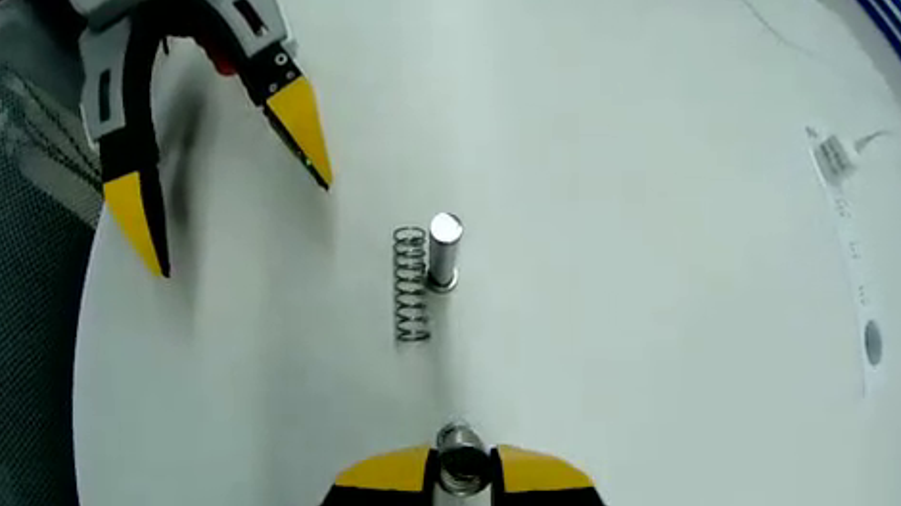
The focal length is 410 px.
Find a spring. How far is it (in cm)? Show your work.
Location: (409, 236)
Edge pixels: (408, 226), (412, 339)
Apparent size = √((412 − 408)² + (339 − 226)²) = 113 px
Real size ≈ 5.6 cm
Distance = focal length × real size ÷ apparent size = 410 × 5.6 ÷ 113 = 20.3 cm
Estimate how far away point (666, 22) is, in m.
0.30
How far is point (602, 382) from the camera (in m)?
0.18
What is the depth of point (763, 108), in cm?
27.4
